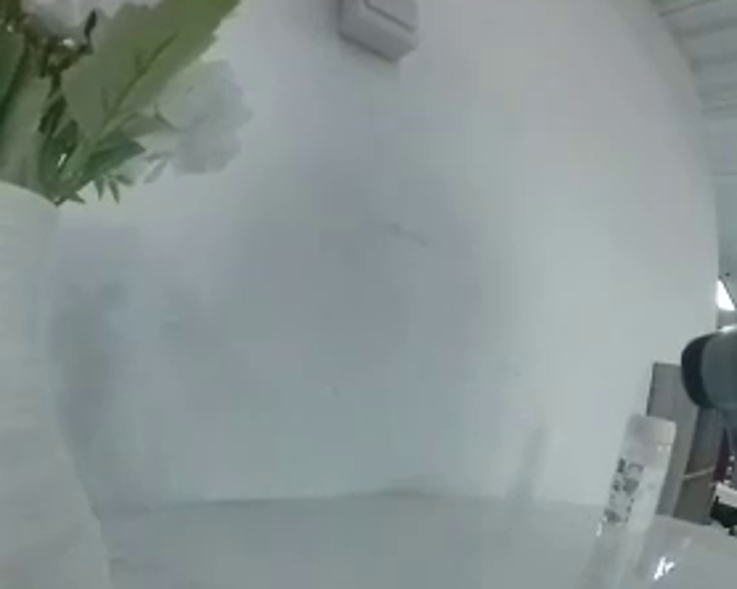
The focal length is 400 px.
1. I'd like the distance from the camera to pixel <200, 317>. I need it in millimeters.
365 mm or so.
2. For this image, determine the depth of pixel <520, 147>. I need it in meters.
About 0.699 m from the camera.
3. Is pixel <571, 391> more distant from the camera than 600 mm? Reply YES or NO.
YES
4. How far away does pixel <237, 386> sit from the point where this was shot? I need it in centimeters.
Somewhere near 37.9 cm.
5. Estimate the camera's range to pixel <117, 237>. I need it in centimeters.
Its depth is about 32.7 cm.
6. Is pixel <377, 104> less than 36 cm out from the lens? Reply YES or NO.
NO
